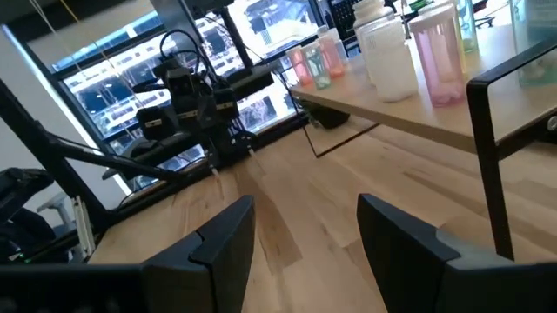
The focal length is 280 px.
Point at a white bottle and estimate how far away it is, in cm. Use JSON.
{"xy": [388, 53], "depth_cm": 22.5}
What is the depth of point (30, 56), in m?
2.730
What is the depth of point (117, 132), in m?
3.209
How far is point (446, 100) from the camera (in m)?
0.196
